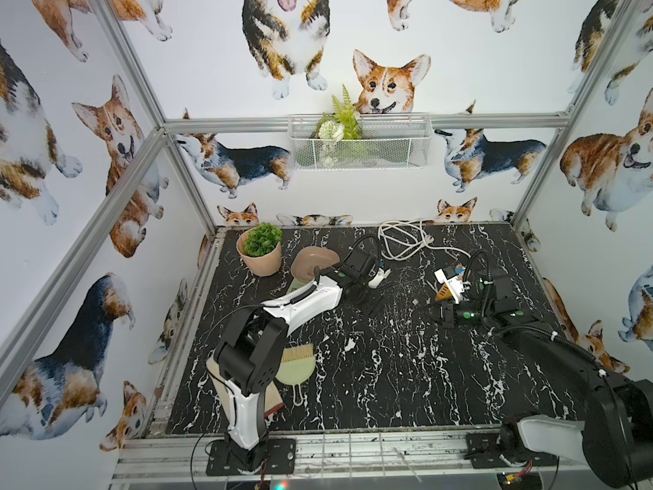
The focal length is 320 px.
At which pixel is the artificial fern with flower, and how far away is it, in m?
(340, 127), 0.829 m
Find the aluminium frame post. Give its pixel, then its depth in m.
(618, 11), 0.760 m
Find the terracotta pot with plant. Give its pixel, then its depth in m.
(259, 247), 1.021 m
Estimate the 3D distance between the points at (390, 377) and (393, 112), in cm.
75.8
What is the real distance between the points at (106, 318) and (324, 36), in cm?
84.0
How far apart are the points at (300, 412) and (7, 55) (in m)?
0.895
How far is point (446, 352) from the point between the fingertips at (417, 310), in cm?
20.1
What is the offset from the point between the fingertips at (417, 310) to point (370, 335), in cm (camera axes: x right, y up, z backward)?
-11.1, -9.7, -13.8
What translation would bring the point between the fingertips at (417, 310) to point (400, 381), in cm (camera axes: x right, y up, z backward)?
-3.8, -20.0, -4.9
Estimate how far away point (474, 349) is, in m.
0.921
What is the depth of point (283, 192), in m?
1.157
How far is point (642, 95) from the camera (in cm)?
73.4
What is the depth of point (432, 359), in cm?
90.4
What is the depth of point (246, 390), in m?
0.506
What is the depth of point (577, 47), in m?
0.826
